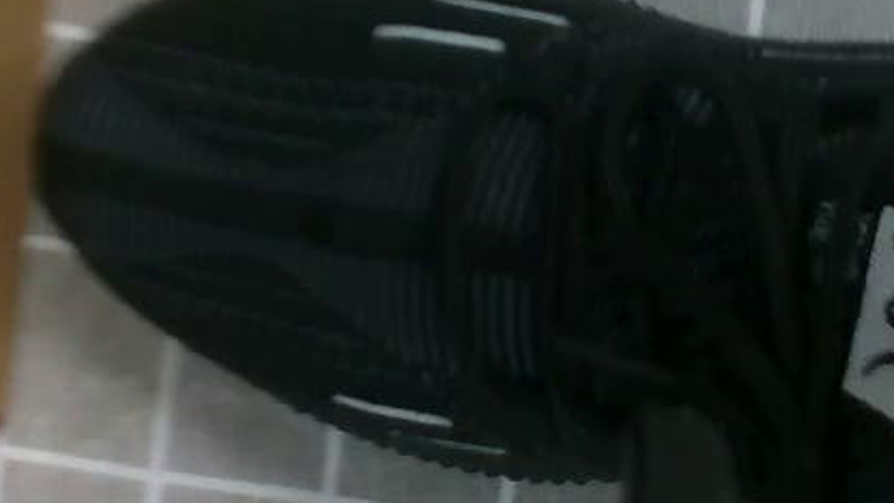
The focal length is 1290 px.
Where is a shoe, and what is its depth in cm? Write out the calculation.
Pixel: (486, 209)
Edges: (576, 481), (646, 9)
Apparent size = sqrt((646 - 576)**2 + (481 - 9)**2) = 477 px
Actual size ~ 9.1 cm
Depth = focal length * actual size / apparent size = 1290 * 9.1 / 477 = 24.6 cm
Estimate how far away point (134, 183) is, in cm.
25.2
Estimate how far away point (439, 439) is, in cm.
24.8
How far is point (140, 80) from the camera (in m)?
0.255
